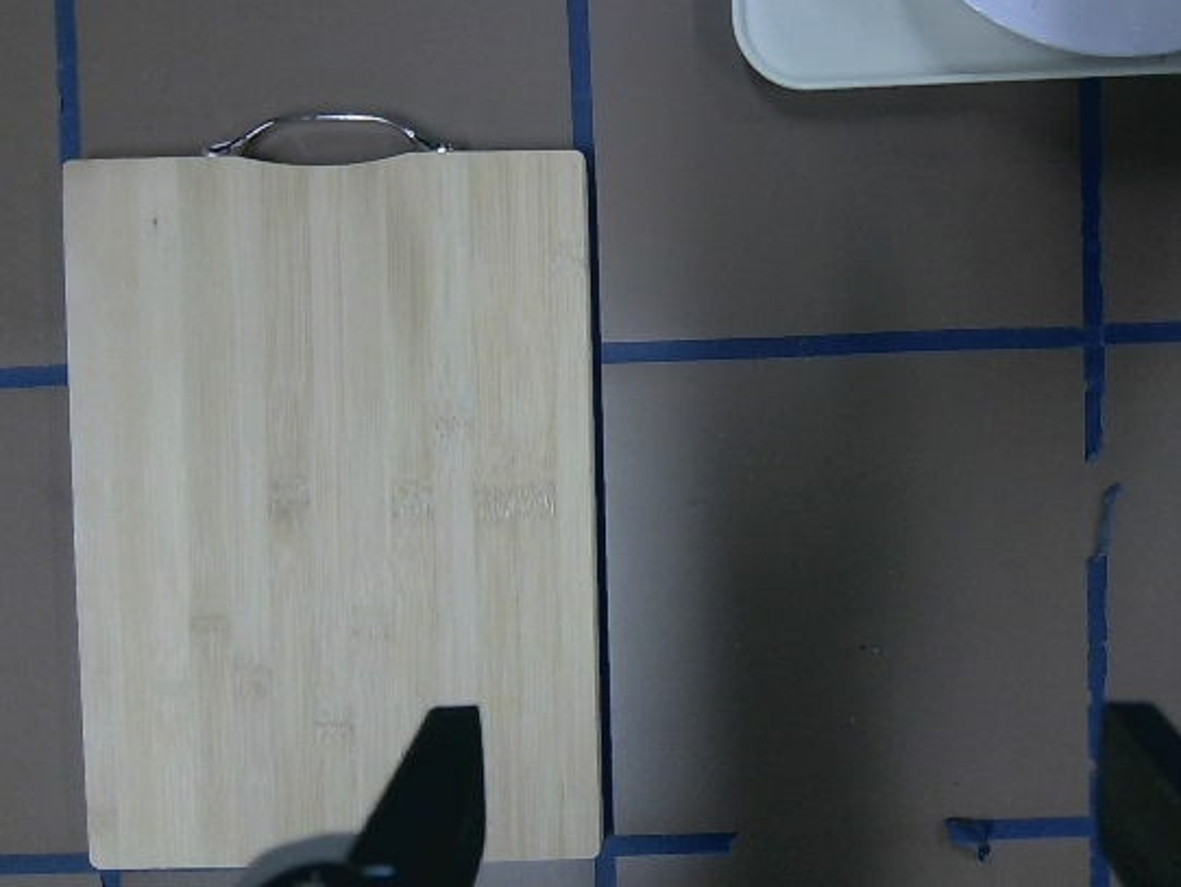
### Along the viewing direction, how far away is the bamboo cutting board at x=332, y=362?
About 47.1 centimetres

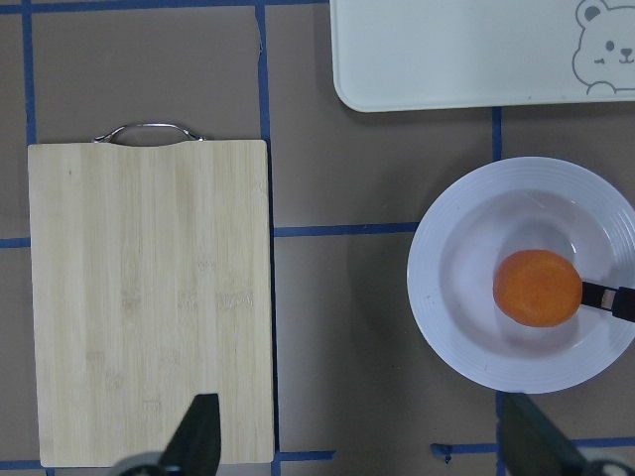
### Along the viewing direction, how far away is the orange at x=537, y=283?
About 41.5 centimetres

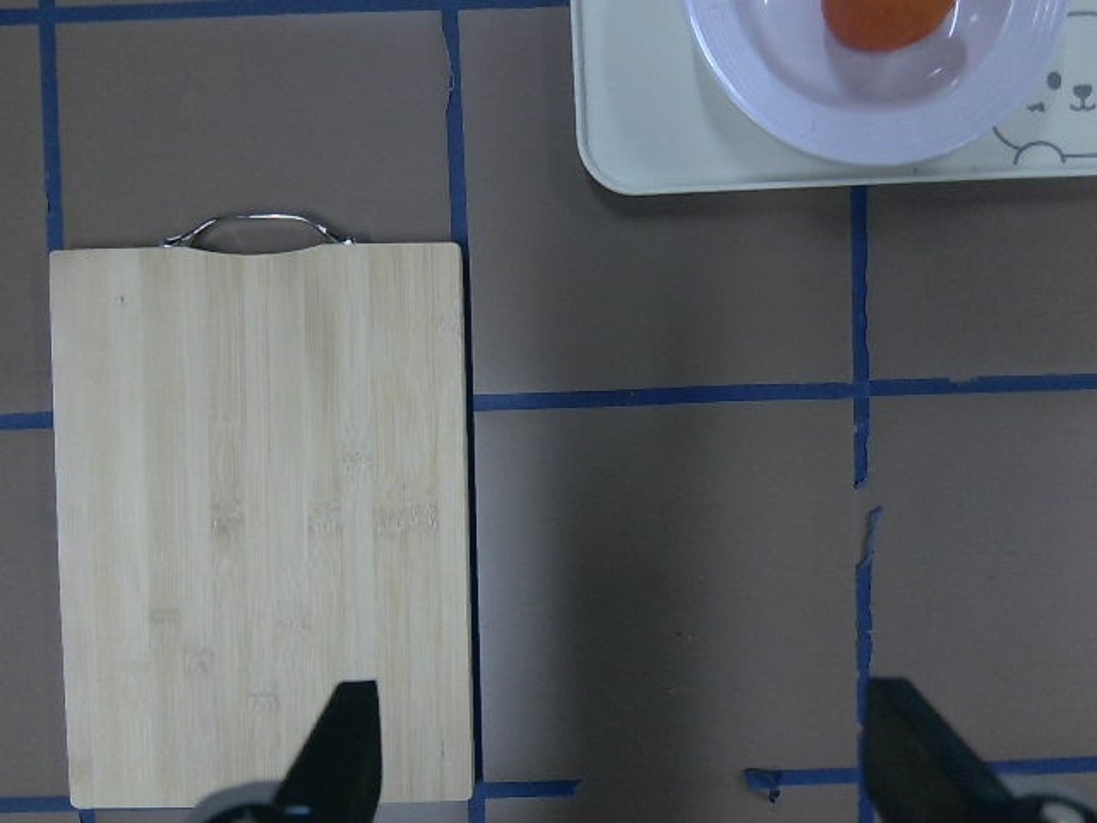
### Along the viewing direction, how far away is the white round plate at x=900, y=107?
About 47.7 centimetres

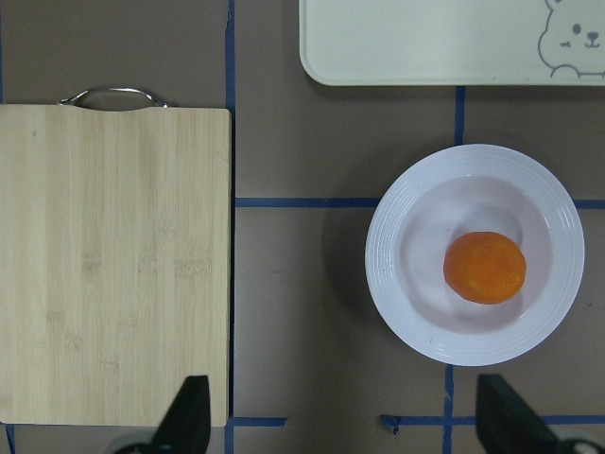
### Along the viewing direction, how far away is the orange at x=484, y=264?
About 40.3 centimetres

